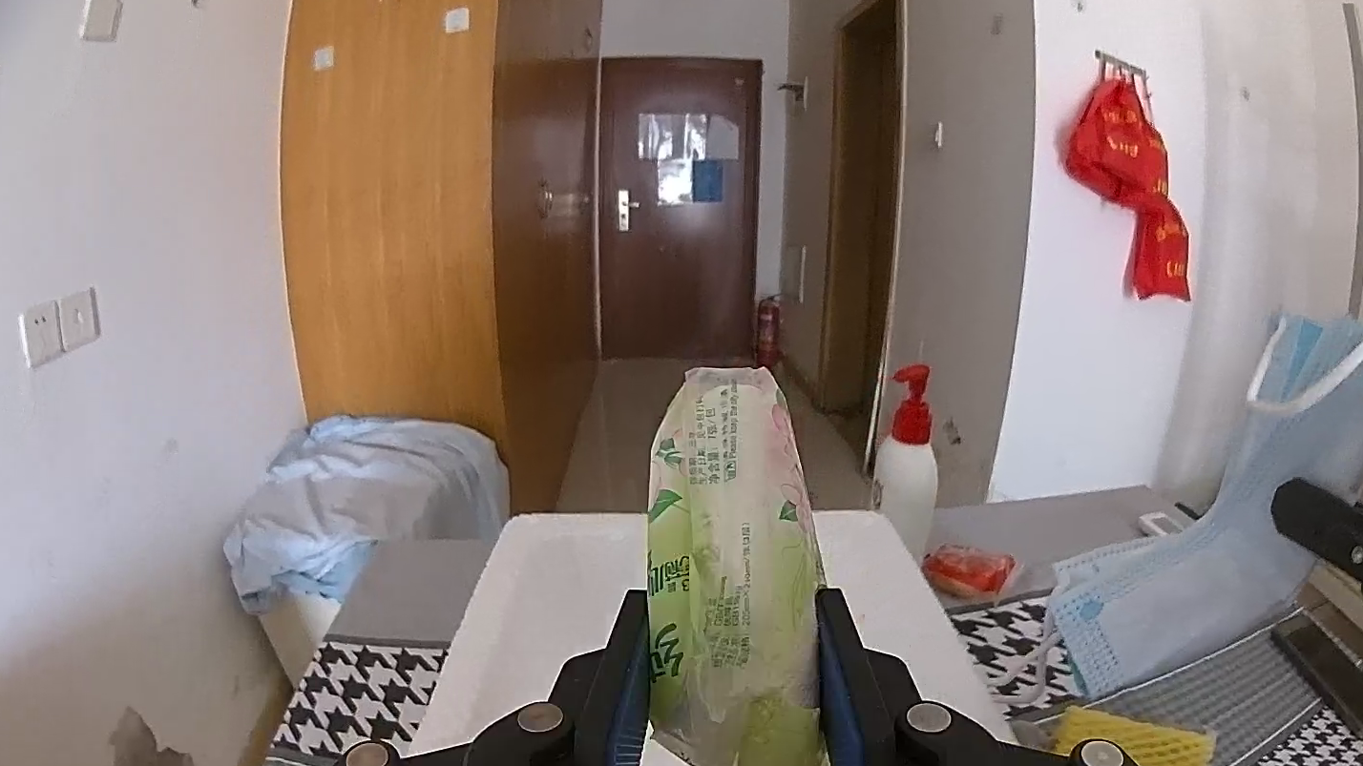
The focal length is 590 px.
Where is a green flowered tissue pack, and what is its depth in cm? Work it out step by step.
Position in the image: (727, 553)
Opposite edges: (648, 601), (815, 594)
Apparent size = √((815 − 648)² + (601 − 594)²) = 167 px
Physical size ≈ 3.0 cm
Distance = focal length × physical size ÷ apparent size = 590 × 3.0 ÷ 167 = 10.6 cm
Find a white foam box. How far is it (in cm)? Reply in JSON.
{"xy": [535, 602], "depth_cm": 22.3}
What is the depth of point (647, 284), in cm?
370.7
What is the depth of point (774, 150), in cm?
345.4
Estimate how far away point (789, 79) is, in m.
3.190
